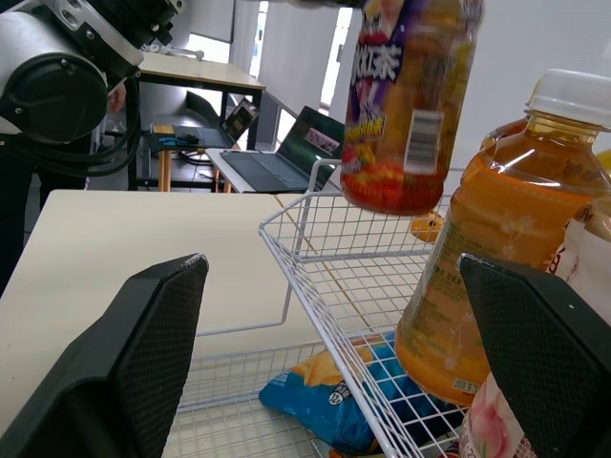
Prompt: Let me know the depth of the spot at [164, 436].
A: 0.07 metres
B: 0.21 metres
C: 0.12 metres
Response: A: 0.07 metres

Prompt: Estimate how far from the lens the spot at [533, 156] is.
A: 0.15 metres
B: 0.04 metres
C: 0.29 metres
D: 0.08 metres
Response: A: 0.15 metres

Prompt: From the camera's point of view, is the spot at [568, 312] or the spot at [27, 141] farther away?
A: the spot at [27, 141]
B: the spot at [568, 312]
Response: A: the spot at [27, 141]

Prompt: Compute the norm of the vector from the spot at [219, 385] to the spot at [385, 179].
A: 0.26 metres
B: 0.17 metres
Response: A: 0.26 metres

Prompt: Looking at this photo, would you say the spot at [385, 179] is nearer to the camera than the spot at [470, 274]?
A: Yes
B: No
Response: B: No

